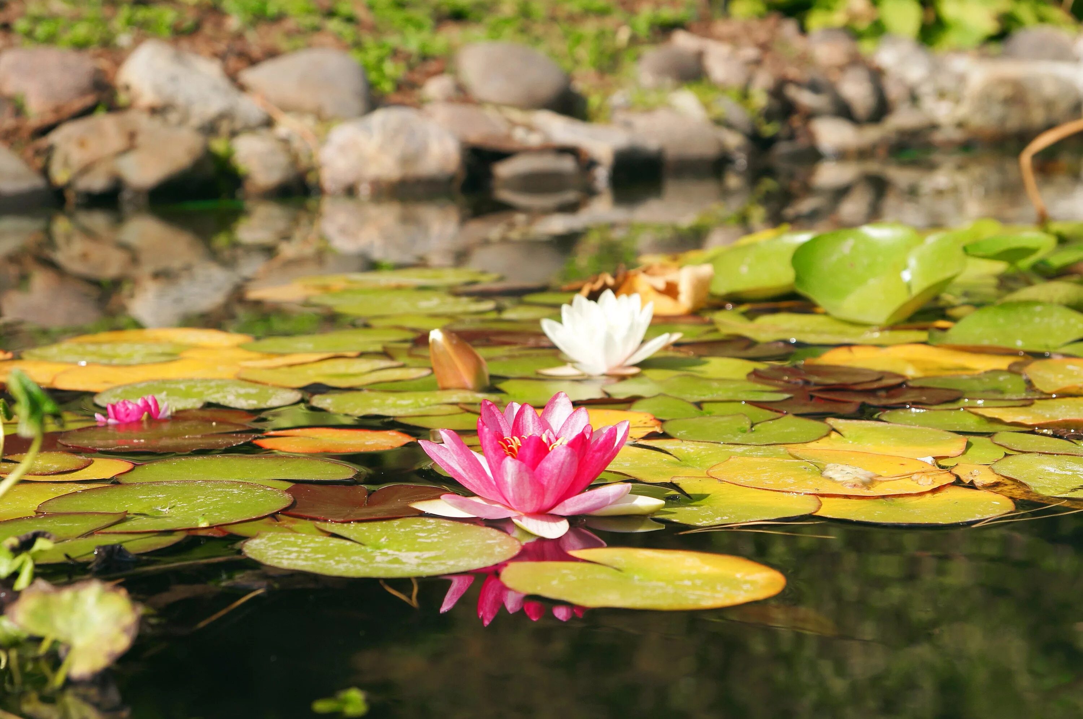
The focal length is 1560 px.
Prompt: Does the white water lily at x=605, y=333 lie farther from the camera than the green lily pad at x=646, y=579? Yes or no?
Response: Yes.

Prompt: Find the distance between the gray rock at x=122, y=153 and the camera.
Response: 10.8 feet.

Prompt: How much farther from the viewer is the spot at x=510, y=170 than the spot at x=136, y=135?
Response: 2.0 feet.

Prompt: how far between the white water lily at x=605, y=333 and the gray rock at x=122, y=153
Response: 7.3 feet.

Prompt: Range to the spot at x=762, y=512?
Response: 3.2 feet.

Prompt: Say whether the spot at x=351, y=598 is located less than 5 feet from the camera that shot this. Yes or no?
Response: Yes.

